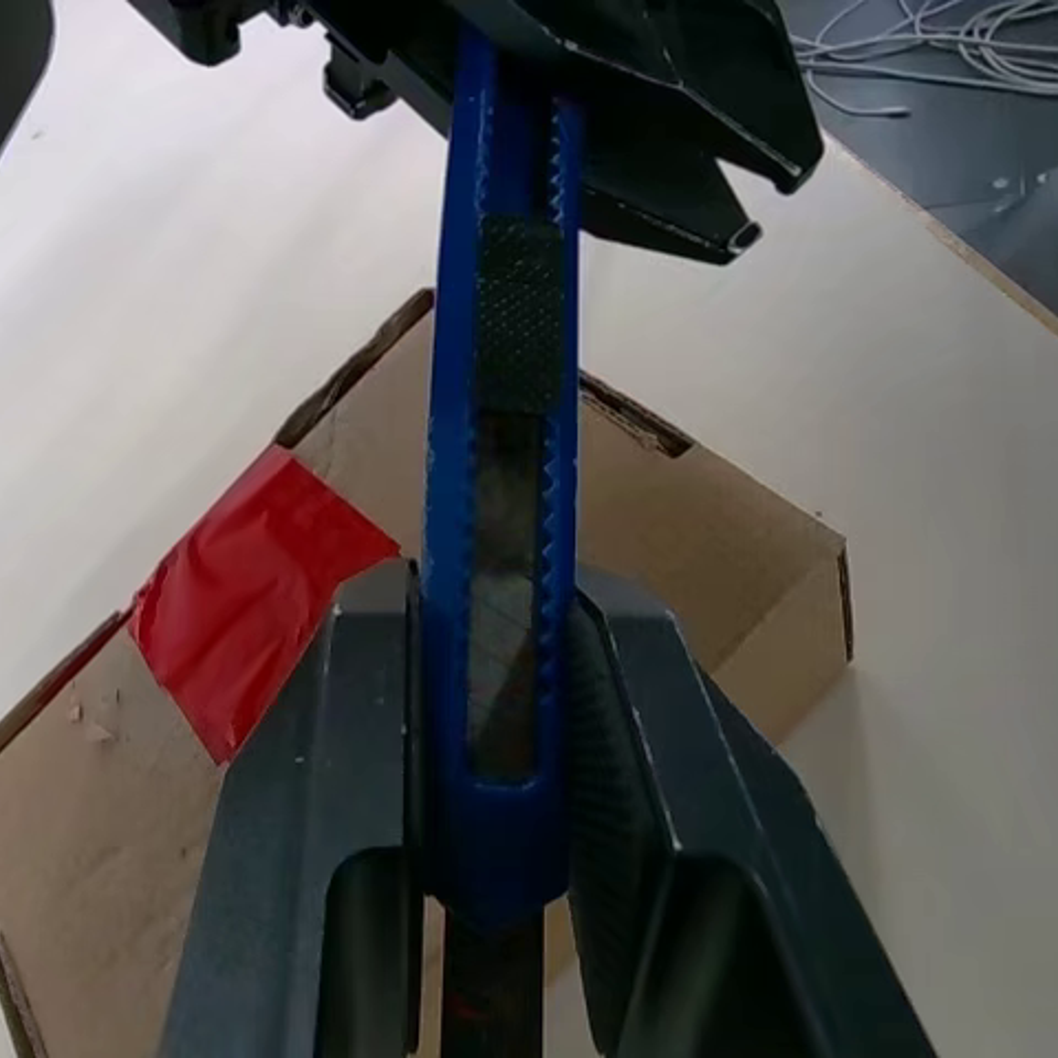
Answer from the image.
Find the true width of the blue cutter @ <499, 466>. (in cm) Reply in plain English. 1.5 centimeters wide.
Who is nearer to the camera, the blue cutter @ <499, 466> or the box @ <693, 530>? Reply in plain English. The closer one is the blue cutter.
